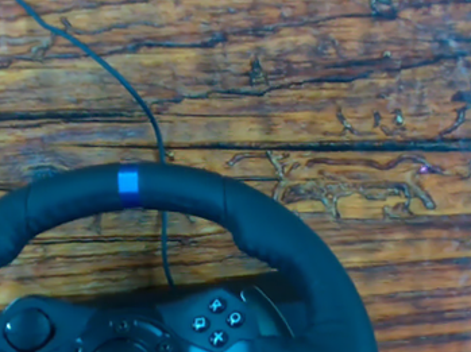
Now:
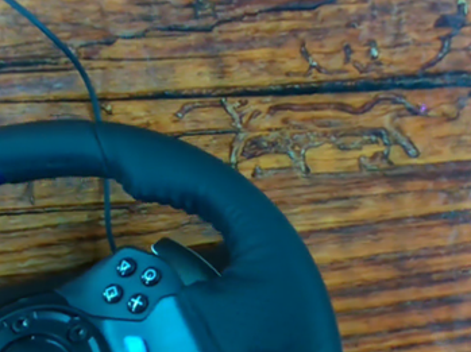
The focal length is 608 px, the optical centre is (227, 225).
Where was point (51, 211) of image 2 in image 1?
[114, 240]
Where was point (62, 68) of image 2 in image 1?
[136, 120]
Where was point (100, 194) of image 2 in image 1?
[158, 228]
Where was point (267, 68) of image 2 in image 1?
[308, 127]
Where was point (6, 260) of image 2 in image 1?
[71, 282]
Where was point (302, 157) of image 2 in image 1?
[334, 204]
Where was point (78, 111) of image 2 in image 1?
[146, 156]
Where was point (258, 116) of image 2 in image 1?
[298, 167]
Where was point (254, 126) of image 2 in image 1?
[294, 175]
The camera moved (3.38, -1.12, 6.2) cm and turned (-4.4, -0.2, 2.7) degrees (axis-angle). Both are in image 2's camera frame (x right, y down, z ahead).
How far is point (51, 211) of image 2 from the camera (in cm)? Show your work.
In image 1: (114, 240)
Lens distortion: small
With the camera's turn undone = (114, 240) rotated by (4.4, 0.2, -2.7) degrees = (116, 199)
Shift in x = 116 - 51 = 65 px
Pixels from centre = 116 - 227 = -111 px
Depth = (focal length · move right - pixels from centre · move ahead) / shift = (608 · 3.38 - (-111) · 6.2) / 65 = (2055.04 - (-688.2)) / 65 = 2743.24 / 65 = 42.2 cm
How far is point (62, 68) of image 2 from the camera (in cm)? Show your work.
In image 1: (136, 120)
Lens distortion: small
With the camera's turn undone = (136, 120) rotated by (4.4, 0.2, -2.7) degrees = (131, 76)
Shift in x = 131 - 62 = 69 px
Pixels from centre = 131 - 227 = -96 px
Depth = (focal length · move right - pixels from centre · move ahead) / shift = (608 · 3.38 - (-96) · 6.2) / 69 = (2055.04 - (-595.2)) / 69 = 2650.24 / 69 = 38.4 cm
